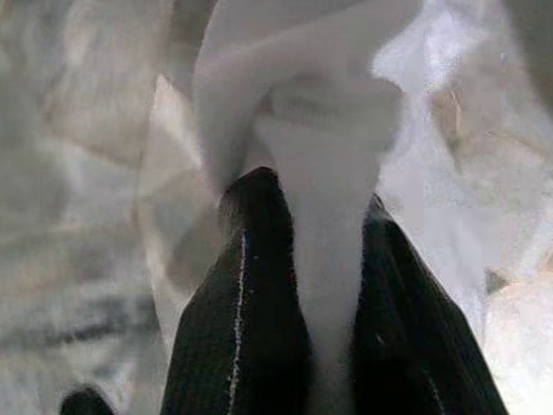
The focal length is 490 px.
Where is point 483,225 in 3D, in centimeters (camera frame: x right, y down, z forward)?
(26.9, 2.3, 64.2)

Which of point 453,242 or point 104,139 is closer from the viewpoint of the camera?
point 453,242

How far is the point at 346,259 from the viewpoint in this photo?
0.062 metres

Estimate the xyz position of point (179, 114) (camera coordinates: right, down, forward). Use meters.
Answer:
(-0.145, -0.140, 0.731)

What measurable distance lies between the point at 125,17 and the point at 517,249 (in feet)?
2.201

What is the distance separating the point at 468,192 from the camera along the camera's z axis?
2.126ft

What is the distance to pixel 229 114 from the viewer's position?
0.317 feet

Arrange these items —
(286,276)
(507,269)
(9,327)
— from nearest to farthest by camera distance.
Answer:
(286,276)
(507,269)
(9,327)

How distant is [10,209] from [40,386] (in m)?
0.275

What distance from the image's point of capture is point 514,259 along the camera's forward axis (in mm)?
632

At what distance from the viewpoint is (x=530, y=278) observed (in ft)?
2.058

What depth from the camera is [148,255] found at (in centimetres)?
71.5

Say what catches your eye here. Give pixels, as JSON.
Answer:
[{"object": "white garment", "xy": [305, 18]}]

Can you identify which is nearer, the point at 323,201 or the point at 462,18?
the point at 323,201

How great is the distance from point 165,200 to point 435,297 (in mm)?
683

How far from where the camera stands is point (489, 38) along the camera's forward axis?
0.661 meters

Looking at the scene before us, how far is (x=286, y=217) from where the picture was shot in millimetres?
67

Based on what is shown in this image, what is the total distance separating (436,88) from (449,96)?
0.066 ft
